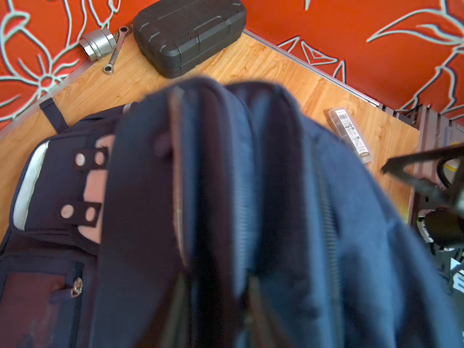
- fingertips → the strap located at (x=53, y=114): 42.9 cm
